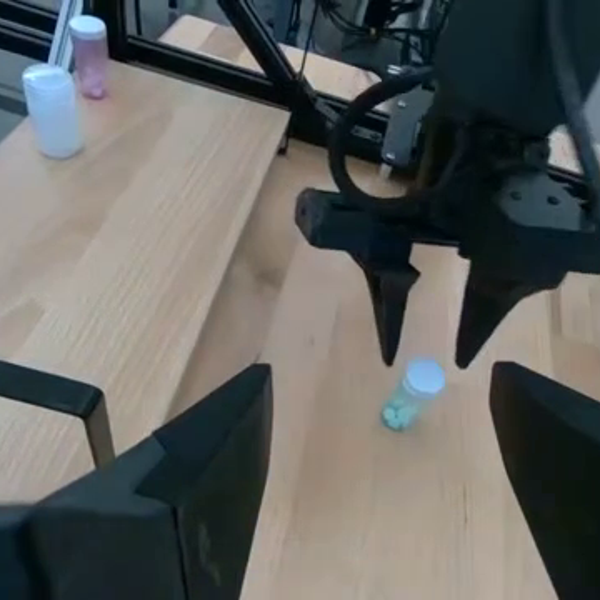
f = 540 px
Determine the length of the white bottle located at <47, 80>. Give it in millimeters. 68 mm
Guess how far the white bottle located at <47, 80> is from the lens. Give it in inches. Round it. 15 in
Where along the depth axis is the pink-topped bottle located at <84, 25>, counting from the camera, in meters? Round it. 0.43 m
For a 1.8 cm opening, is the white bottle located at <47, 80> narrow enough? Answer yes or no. no
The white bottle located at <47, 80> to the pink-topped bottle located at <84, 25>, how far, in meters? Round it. 0.09 m
